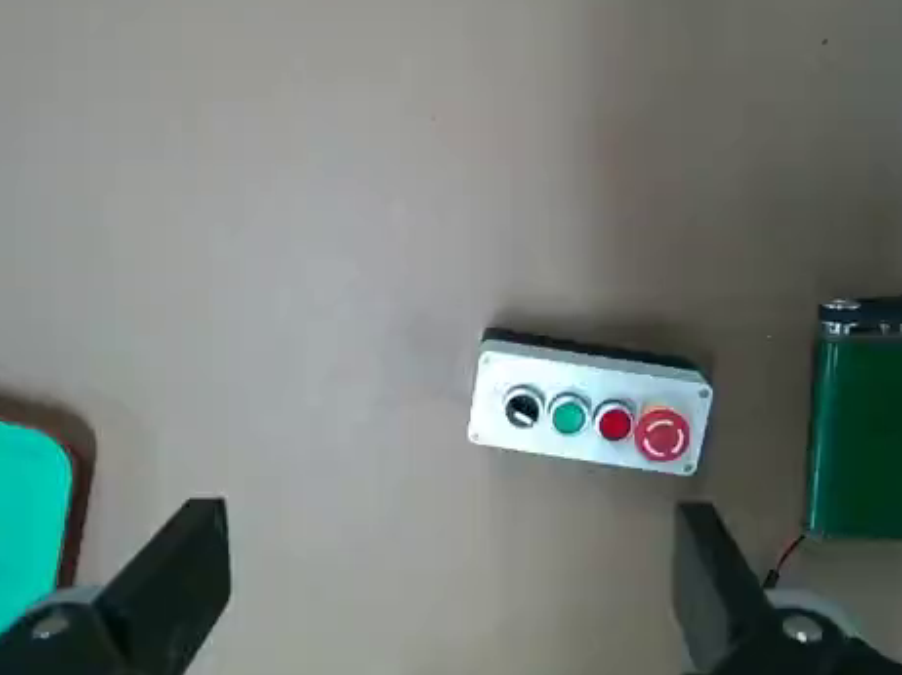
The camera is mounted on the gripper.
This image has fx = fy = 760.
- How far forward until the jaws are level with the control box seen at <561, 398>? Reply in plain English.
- Close to 37.7 cm.
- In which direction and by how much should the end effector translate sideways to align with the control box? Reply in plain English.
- Close to 4.7 cm right.
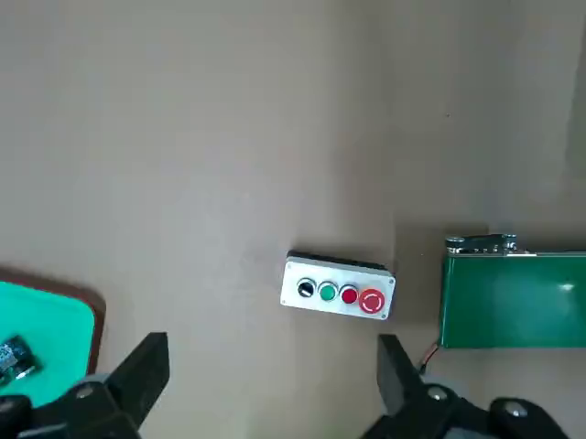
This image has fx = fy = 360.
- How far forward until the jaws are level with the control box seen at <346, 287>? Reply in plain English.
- Close to 37.4 cm.
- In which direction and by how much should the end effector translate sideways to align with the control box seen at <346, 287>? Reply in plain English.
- Close to 8.0 cm right.
